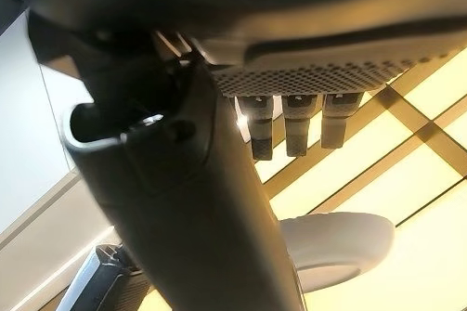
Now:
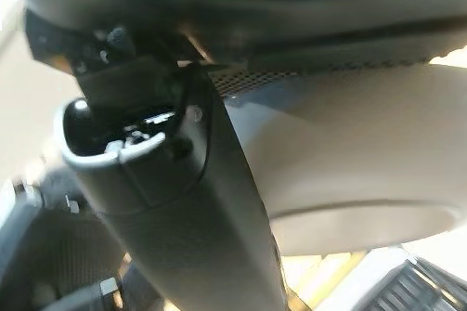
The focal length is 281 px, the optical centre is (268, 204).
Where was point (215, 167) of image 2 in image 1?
on the gripper
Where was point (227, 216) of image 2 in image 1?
on the gripper
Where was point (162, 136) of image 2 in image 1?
moved
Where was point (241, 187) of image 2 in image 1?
on the gripper
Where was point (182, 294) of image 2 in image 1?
on the gripper
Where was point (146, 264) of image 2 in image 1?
on the gripper
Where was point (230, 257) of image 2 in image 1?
on the gripper
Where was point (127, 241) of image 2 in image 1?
on the gripper
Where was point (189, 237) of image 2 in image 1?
on the gripper
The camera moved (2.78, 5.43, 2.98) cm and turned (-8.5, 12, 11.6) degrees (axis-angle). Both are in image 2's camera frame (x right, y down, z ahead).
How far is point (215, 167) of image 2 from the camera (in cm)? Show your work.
Same point in image 1: it moves with the camera, so can't triangulate
Depth ≈ 5.9 cm
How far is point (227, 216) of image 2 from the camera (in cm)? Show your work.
Same point in image 1: it moves with the camera, so can't triangulate
Depth ≈ 6.5 cm
